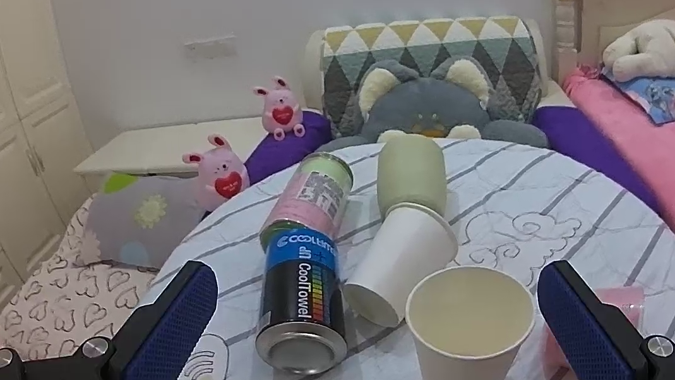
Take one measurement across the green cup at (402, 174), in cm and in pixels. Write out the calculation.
Physical size ≈ 7.2 cm
Endpoints: (377, 176), (446, 173)
Size in pixels = √((446 - 377)² + (176 - 173)²) = 69 px
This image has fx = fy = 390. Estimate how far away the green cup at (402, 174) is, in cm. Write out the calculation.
Distance from the camera = focal length × physical size / size in pixels = 390 × 7.2 / 69 = 40.7 cm
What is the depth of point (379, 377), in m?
0.245
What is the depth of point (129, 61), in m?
1.418
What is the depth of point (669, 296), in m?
0.248
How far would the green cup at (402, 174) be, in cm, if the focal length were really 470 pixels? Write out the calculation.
Distance from the camera = focal length × physical size / size in pixels = 470 × 7.2 / 69 = 49.0 cm
